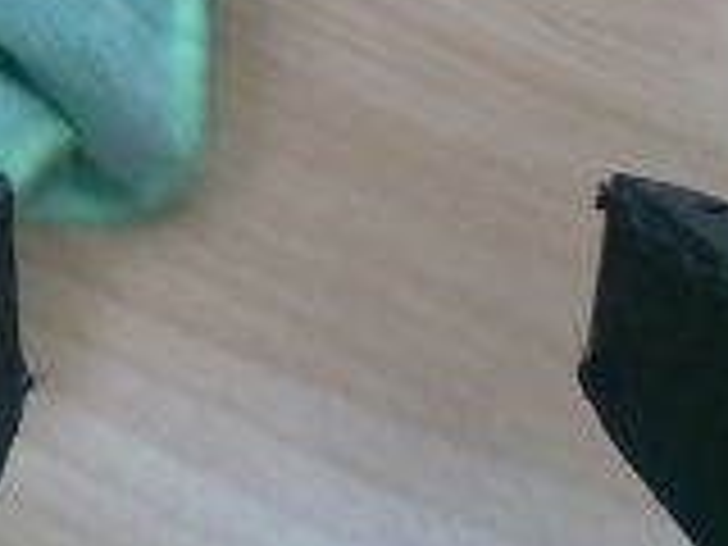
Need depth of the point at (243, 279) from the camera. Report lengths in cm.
18.1
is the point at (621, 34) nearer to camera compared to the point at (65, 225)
No.
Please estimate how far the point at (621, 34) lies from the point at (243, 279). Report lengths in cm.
10.1
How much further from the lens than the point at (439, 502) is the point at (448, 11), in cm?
6.3
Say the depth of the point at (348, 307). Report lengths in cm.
17.9
